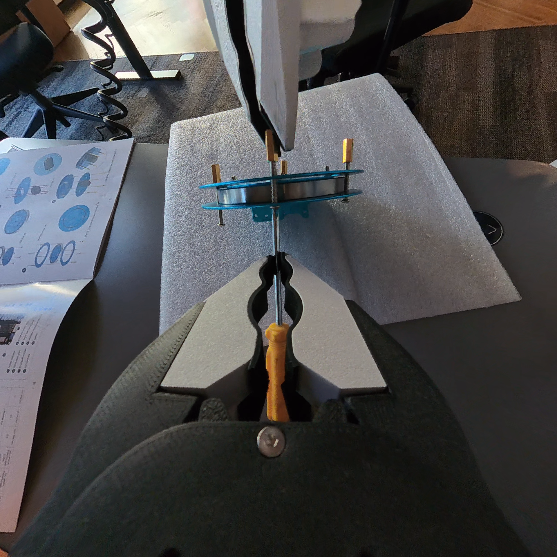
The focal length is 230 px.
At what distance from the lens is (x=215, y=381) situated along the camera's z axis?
66mm

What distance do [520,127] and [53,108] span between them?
2484 millimetres

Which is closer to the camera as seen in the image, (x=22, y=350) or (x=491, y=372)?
(x=491, y=372)

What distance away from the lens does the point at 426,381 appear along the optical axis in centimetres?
6.6

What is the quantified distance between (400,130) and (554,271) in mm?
180

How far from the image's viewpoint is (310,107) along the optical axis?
278 millimetres

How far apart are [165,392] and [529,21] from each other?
2.276m

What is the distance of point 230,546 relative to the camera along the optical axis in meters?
0.038

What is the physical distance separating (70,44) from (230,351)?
361.8 centimetres

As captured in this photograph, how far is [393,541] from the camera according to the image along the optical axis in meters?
0.038

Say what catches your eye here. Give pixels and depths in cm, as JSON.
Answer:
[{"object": "white foam sheet", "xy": [376, 211], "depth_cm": 21.3}, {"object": "dark grey table", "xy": [482, 361], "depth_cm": 15.9}, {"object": "orange-handled screwdriver", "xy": [276, 361], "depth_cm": 14.6}, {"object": "blue two-disc assembly", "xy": [280, 190], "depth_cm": 12.7}, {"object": "open instruction sheet", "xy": [54, 211], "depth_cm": 29.3}]

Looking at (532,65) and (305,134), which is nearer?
(305,134)

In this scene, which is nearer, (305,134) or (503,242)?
(503,242)

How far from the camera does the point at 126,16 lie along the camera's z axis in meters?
2.166

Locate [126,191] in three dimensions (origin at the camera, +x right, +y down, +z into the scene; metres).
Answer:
(-0.187, -0.107, 0.288)

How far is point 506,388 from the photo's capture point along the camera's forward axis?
152 mm

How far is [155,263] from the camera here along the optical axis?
0.789ft

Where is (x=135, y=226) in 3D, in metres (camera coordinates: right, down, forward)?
(-0.162, -0.059, 0.264)
